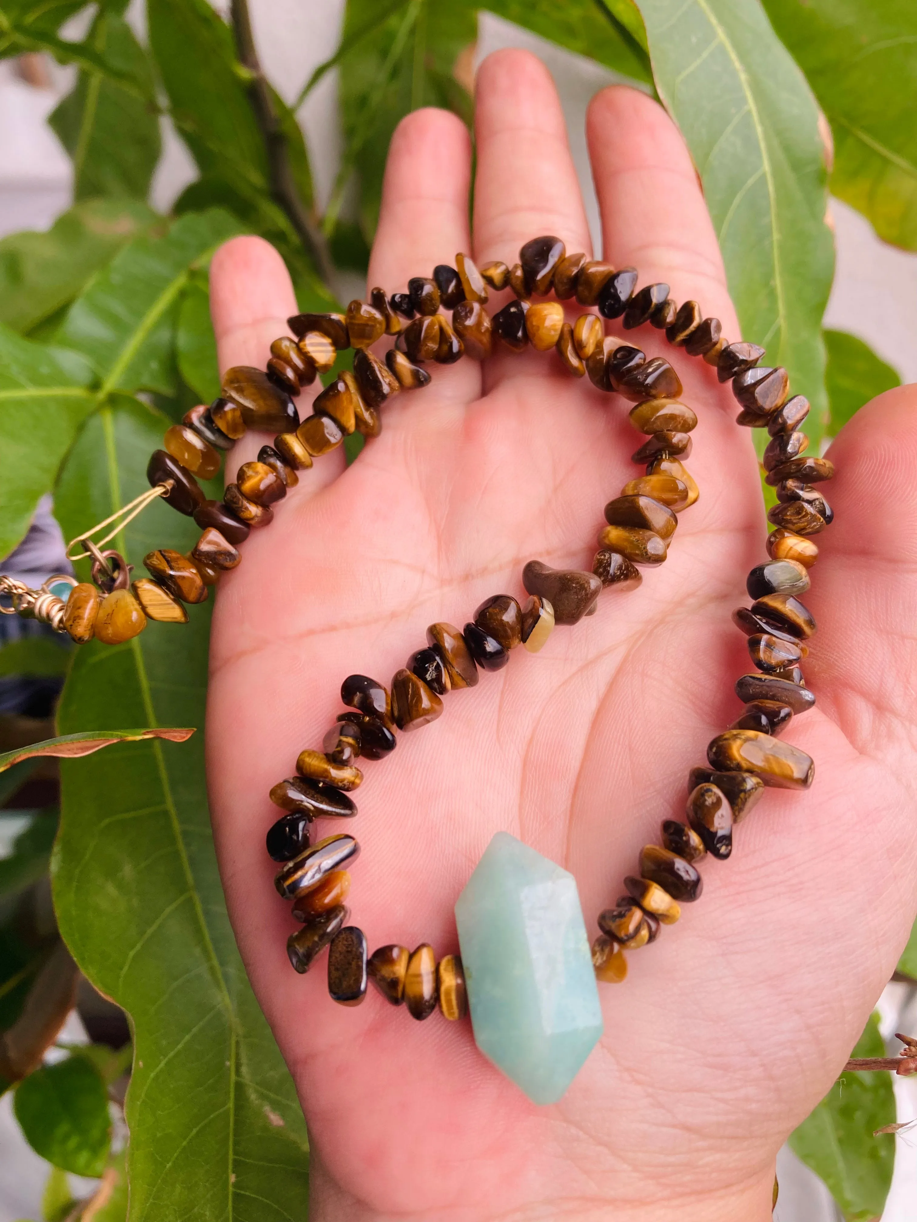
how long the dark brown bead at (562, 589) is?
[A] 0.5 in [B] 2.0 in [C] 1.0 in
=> A
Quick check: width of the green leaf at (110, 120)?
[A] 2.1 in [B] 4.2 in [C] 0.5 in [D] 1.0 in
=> D
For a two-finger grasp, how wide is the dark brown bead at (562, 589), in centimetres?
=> 0.8 cm
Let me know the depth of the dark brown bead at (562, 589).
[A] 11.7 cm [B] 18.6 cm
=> B
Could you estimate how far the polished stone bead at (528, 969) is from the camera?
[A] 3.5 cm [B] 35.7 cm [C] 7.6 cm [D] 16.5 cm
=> D
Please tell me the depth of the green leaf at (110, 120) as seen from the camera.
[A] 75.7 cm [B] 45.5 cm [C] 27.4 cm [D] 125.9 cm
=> C
